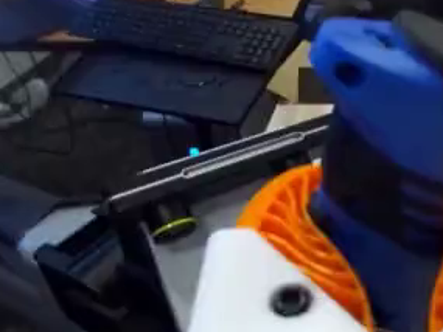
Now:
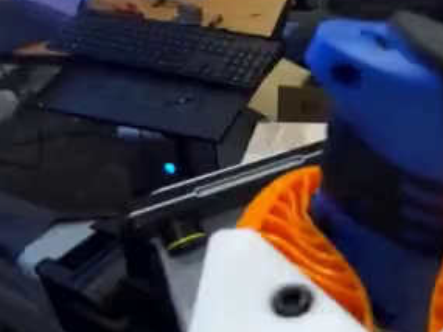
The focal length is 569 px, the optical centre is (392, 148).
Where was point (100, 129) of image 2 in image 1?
[128, 115]
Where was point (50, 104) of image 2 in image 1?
[70, 90]
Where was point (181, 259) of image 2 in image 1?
[168, 246]
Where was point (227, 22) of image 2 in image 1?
[249, 4]
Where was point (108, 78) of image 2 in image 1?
[127, 62]
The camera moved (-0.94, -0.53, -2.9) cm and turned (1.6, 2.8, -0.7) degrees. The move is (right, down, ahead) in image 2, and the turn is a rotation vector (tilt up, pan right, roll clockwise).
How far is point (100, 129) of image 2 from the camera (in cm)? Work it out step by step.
In image 1: (128, 115)
Lens distortion: small
With the camera's turn undone = (128, 115) rotated by (-1.6, -2.8, 0.7) degrees = (94, 127)
Shift in x = 94 - 100 = -6 px, too small to triangulate
Estimated depth ≈ 264.1 cm
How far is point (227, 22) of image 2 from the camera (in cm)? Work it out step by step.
In image 1: (249, 4)
Lens distortion: small
With the camera's turn undone = (249, 4) rotated by (-1.6, -2.8, 0.7) degrees = (222, 17)
Shift in x = 222 - 227 = -5 px, too small to triangulate
Estimated depth ≈ 163.2 cm
